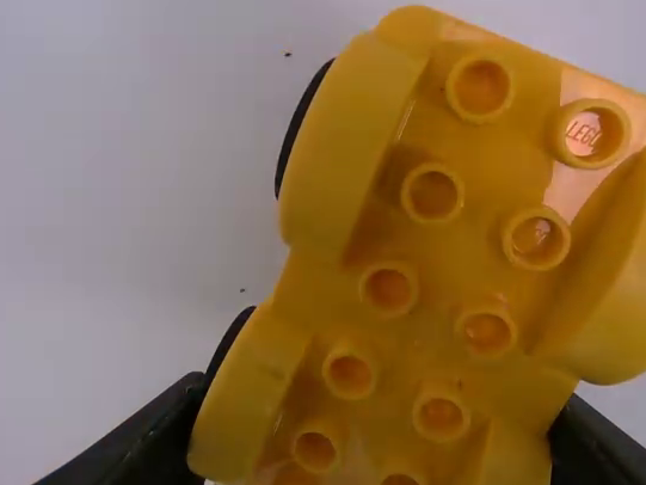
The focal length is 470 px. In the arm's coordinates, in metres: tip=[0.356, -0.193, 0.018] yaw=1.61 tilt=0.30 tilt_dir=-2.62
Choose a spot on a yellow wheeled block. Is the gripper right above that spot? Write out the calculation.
Yellow wheeled block: pixel (434, 263)
Spot straight below the gripper: (362, 399)
Offset right in the image ≈ 0.013 m
Offset up in the image ≈ 0.034 m
Image right, in the arm's axes = (cos(yaw), sin(yaw)) = (cos(1.61), sin(1.61)) = (-0.039, 0.999)
Image up, in the arm's axes = (-sin(yaw), cos(yaw)) = (-0.999, -0.039)
Move = offset right × image right + offset up × image up = 0.013 × (-0.039, 0.999) + 0.034 × (-0.999, -0.039) = (-0.034, 0.012) m
Target = tip + move = (0.356, -0.193) + (-0.034, 0.012) = (0.322, -0.181) m
Length of the move = √((-0.034)² + 0.012²) = 0.036 m
Lined up (within 0.02 m)? 0.036 ≥ 0.02, so no
